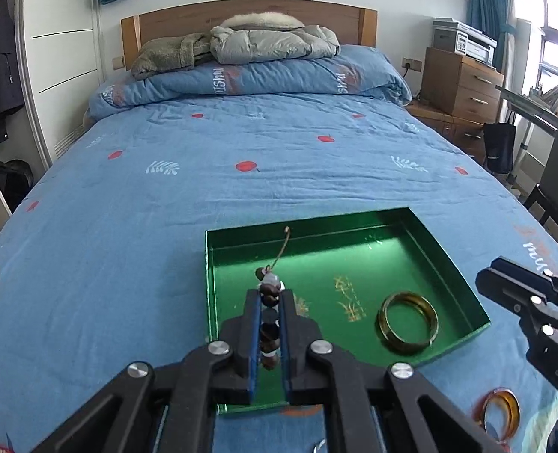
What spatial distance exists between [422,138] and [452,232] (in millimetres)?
508

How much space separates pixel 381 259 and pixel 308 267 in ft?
0.334

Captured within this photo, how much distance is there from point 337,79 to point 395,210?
3.043ft

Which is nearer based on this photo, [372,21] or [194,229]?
[194,229]

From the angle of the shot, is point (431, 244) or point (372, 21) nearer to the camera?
point (431, 244)

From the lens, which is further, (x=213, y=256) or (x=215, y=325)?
(x=213, y=256)

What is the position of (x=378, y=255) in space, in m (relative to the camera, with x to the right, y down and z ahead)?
(0.134, 0.039, 0.337)

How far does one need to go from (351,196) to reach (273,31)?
38.68 inches

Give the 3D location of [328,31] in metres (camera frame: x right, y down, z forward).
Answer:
(0.257, -0.971, 1.033)

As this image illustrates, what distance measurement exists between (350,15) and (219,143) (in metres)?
1.350

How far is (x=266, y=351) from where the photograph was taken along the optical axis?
0.113m

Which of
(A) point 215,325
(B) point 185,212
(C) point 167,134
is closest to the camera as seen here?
(A) point 215,325

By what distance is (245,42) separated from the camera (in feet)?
2.958

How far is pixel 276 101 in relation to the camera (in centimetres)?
94.2

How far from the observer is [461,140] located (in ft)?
4.592

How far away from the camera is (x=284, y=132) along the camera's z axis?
2.190 feet

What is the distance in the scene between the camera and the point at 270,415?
0.614 feet

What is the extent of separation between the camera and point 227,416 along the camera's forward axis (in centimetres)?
18.4

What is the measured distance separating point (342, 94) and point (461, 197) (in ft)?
2.679

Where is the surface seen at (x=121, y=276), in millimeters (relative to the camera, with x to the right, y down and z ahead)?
(-205, 66, 296)

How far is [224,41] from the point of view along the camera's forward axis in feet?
2.906

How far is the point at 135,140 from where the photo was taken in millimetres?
652

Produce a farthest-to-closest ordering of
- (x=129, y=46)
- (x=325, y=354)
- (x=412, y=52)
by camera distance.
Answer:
(x=412, y=52), (x=129, y=46), (x=325, y=354)
